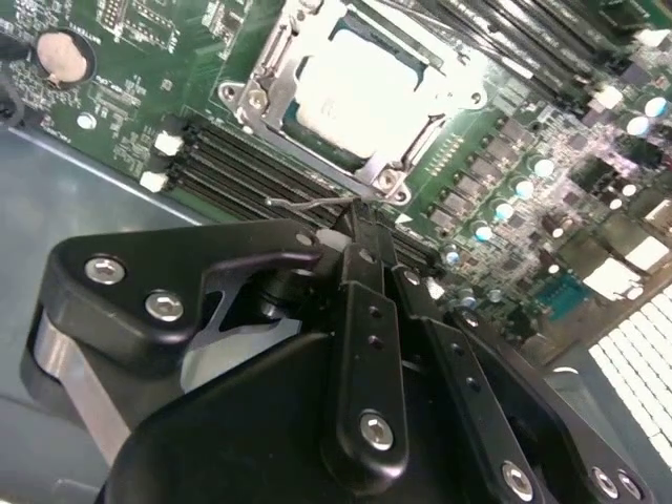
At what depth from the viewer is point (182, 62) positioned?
178 millimetres

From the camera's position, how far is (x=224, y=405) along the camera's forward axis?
0.205 ft

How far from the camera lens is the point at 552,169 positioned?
0.198m

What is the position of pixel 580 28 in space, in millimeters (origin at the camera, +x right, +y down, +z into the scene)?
(99, -89, 166)

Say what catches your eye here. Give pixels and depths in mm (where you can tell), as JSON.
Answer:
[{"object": "cpu cover", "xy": [314, 37], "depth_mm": 166}, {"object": "thin wire locking lever", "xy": [314, 203]}]

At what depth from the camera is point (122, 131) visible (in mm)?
195

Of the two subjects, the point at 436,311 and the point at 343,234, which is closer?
the point at 436,311

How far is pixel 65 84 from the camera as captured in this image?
0.589 feet

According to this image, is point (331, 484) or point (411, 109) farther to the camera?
point (411, 109)

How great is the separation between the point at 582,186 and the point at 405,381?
166 millimetres

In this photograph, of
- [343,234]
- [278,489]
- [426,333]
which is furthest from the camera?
[343,234]

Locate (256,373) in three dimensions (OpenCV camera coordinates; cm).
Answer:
(-1.3, 2.1, 7.1)

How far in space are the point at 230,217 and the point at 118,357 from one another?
153mm

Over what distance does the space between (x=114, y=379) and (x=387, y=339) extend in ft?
0.164

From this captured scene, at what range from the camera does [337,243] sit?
0.128 meters

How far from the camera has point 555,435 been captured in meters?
0.087

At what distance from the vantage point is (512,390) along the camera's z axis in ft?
0.324

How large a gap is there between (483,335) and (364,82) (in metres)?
0.115
